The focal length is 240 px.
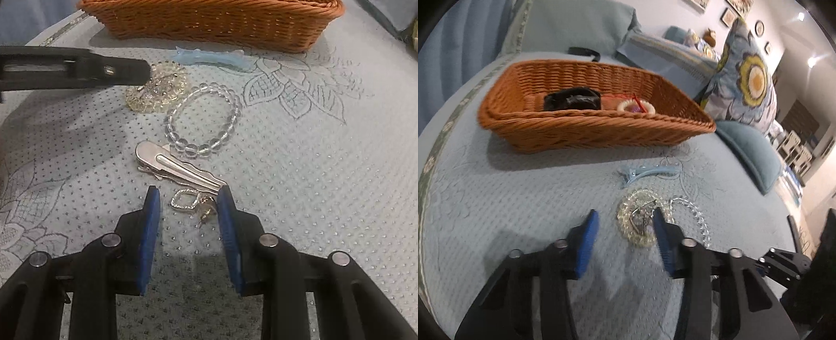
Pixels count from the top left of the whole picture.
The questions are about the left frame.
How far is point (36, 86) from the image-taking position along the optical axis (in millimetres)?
85

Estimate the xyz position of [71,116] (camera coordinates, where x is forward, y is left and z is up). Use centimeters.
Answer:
(17.4, 11.3, 4.1)

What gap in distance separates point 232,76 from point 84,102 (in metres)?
0.131

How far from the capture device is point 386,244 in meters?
0.110

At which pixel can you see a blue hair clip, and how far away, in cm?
[211,57], 19.6 cm

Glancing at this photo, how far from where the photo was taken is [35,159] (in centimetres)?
15.0

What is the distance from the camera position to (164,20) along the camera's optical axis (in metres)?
0.212

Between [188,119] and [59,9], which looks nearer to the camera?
[188,119]

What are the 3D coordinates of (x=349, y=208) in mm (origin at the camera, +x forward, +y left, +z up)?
(124, -81, -25)

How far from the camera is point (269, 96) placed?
0.586 ft

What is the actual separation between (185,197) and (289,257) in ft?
0.235

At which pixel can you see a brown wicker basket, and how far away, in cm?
[215, 10], 18.4 cm

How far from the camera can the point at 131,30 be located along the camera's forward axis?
0.777ft

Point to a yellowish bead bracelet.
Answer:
(157,91)

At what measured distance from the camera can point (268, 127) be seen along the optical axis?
0.523 ft

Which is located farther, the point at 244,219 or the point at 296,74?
the point at 296,74

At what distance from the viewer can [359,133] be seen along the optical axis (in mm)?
156

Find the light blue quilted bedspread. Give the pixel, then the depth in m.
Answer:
[349,176], 0.135 m

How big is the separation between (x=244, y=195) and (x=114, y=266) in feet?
0.264

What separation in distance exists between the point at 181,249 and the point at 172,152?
0.062 m

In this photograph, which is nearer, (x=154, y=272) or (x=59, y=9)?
(x=154, y=272)

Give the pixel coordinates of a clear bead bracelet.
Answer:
(205, 120)

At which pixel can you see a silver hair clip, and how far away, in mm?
(179, 170), 135 mm
